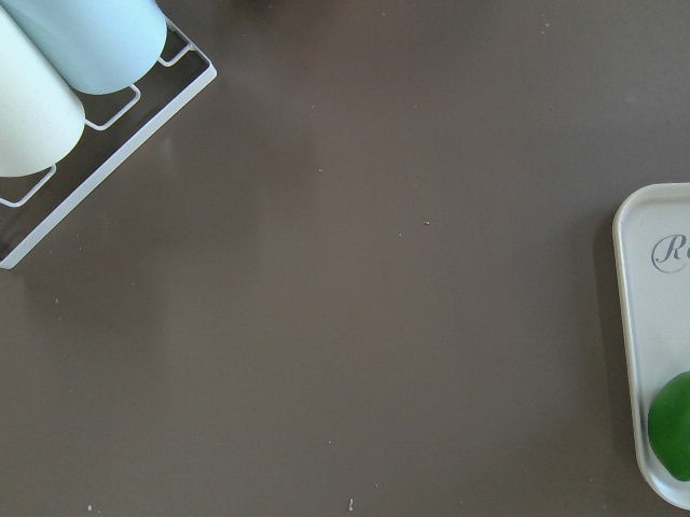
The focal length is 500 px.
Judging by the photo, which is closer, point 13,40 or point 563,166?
point 13,40

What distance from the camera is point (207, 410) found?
365mm

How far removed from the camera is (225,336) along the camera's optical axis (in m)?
0.37

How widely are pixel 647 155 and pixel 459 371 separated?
0.700ft

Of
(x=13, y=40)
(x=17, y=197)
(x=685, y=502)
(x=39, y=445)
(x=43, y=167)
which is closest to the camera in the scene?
(x=13, y=40)

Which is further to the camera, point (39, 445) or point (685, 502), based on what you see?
point (39, 445)

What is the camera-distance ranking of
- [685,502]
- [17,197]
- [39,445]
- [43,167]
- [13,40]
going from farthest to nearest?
[17,197] → [39,445] → [685,502] → [43,167] → [13,40]

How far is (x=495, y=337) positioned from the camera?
361 mm

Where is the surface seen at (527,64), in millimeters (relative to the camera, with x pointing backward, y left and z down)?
(-388, -141, -153)

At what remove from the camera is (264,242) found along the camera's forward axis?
0.38 m

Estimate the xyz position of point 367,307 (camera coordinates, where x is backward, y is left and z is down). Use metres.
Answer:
(-0.369, -0.016, 0.034)

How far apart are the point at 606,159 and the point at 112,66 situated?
34.4 centimetres

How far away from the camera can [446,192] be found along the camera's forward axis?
37.7 cm

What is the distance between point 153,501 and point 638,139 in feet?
1.46

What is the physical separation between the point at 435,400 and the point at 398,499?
0.238ft

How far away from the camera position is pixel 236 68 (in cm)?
40.1

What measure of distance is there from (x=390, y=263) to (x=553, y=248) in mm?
119

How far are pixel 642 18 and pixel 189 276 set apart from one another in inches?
15.87

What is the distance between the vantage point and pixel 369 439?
0.36 metres

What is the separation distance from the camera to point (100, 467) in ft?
1.19

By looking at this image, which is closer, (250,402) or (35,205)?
(250,402)

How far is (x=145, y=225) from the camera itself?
38.7 centimetres

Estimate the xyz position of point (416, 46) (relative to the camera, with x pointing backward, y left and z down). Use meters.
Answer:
(-0.395, -0.056, -0.169)
